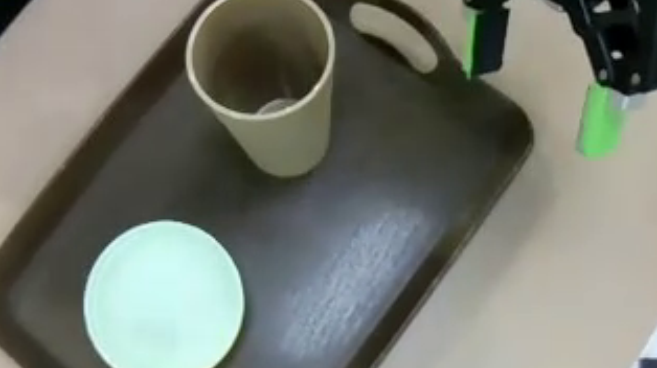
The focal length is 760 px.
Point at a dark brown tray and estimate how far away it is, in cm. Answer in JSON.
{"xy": [344, 247], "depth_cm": 57.4}
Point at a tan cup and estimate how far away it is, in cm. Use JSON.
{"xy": [264, 42], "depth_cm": 50.7}
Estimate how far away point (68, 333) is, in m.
0.56
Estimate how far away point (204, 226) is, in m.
0.58
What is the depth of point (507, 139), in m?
0.59
